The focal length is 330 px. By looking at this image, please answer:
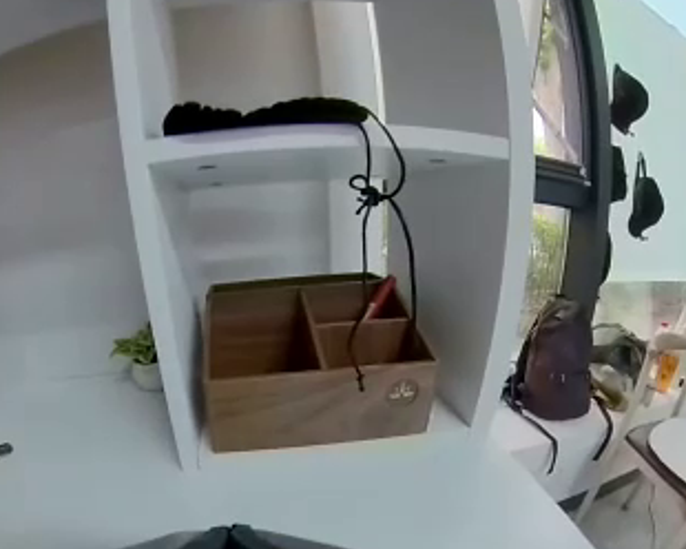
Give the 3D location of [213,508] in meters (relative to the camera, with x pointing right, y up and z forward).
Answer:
(-0.086, -0.168, 0.189)

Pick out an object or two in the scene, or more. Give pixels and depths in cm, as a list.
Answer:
- wooden box (315,364): 26.6 cm

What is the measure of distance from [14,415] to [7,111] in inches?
19.35

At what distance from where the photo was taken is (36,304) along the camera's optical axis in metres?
0.423

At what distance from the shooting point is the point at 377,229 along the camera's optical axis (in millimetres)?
570

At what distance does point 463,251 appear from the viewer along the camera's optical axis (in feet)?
1.035

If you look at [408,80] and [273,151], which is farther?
[408,80]

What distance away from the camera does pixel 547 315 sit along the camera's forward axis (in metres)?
1.028

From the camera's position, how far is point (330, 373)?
0.811 feet

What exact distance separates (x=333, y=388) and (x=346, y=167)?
0.188 meters

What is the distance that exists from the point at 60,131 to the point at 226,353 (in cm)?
45.7

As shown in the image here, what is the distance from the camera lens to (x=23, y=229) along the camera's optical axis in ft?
1.319

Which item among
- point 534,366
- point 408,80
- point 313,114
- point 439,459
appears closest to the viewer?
point 313,114

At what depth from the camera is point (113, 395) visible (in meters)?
0.333

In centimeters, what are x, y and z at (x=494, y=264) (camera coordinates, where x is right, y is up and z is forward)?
(12.1, 1.1, 27.8)

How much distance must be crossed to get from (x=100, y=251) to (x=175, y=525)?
45.9 cm

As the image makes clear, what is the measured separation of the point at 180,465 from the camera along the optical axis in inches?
9.02

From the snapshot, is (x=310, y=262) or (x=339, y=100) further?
(x=310, y=262)
